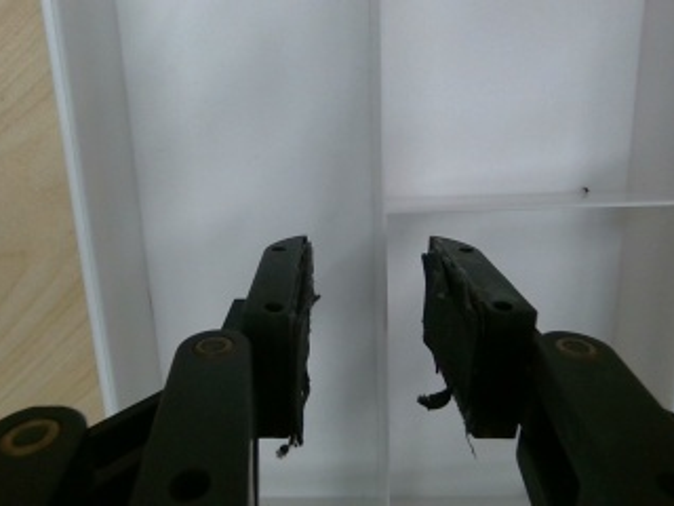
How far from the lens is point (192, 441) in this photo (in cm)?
5.4

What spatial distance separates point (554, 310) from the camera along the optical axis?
14.5cm

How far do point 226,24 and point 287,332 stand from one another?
0.099 m

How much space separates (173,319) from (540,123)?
12.9 centimetres

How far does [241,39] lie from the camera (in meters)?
0.131

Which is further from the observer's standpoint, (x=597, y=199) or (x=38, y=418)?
(x=597, y=199)

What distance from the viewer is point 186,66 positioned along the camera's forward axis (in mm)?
133

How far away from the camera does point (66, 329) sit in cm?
15.3

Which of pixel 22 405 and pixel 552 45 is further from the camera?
pixel 22 405

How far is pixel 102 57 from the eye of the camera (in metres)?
0.126

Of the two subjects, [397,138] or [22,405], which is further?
[22,405]

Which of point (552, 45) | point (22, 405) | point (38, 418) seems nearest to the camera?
point (38, 418)

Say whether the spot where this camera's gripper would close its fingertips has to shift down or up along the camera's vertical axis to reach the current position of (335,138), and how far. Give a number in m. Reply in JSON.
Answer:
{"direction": "up", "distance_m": 0.042}

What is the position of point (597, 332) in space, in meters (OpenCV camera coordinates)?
(0.083, 0.025, 0.146)

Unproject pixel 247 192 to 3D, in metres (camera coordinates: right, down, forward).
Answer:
(-0.027, -0.018, 0.140)

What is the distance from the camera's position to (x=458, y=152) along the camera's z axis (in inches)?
5.32

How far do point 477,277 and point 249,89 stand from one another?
0.288ft

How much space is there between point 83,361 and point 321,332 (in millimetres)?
84

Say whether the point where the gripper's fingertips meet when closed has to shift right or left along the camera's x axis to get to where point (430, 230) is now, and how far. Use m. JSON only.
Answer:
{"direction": "right", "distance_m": 0.021}

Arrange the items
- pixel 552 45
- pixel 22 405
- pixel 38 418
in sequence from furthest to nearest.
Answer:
1. pixel 22 405
2. pixel 552 45
3. pixel 38 418

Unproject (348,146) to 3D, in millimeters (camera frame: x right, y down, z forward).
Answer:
(3, -32, 136)

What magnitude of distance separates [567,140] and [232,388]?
0.392ft

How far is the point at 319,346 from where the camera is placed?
0.492 ft

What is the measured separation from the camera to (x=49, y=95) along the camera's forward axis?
135 mm

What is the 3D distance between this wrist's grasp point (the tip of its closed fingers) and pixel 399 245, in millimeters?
32

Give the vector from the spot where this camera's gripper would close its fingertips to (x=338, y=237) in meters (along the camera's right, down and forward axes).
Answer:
(-0.008, -0.012, 0.029)

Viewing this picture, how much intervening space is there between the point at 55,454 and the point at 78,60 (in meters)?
0.101
